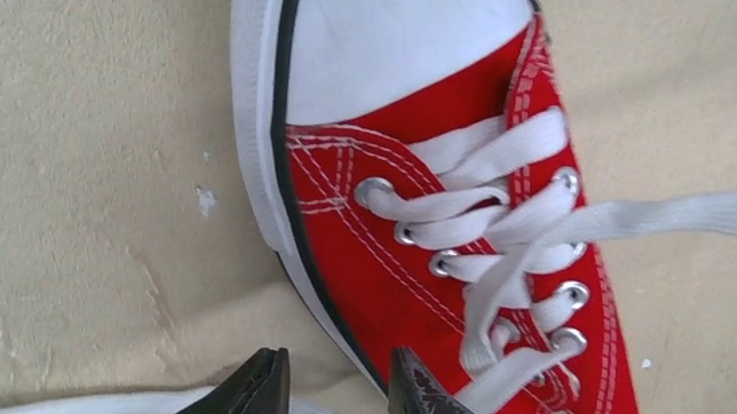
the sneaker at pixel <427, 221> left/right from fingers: right: 0.02 meters
